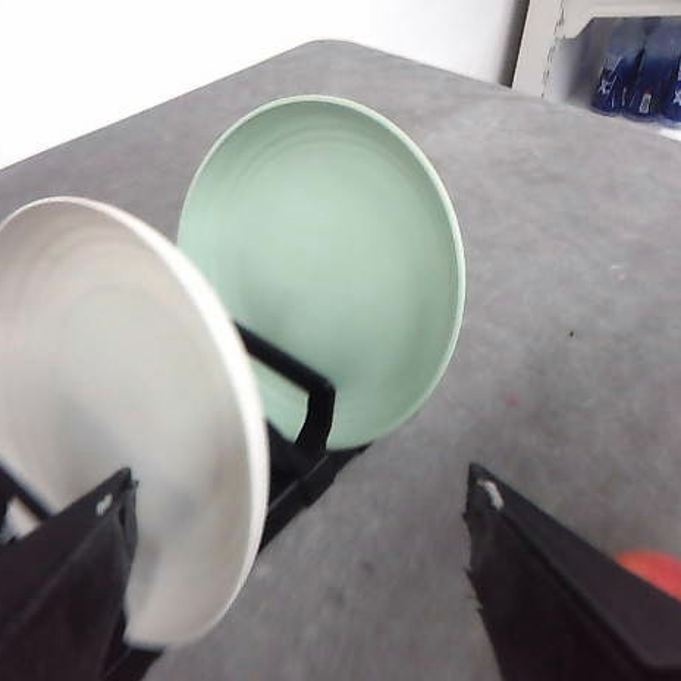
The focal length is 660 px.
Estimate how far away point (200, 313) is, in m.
0.255
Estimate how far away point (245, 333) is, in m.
0.394
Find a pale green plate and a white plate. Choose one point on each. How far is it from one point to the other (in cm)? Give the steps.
Pale green plate: pixel (317, 225), depth ~ 40.9 cm
White plate: pixel (104, 358), depth ~ 33.6 cm
Gap in the image plane ~ 13.4 cm
Depth gap = 40.9 - 33.6 = 7.3 cm
Straight-line distance = sqrt(gap in the image plane**2 + depth gap**2) = sqrt(13.4**2 + 7.3**2) = 15.3 cm
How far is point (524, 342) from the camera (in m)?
0.504
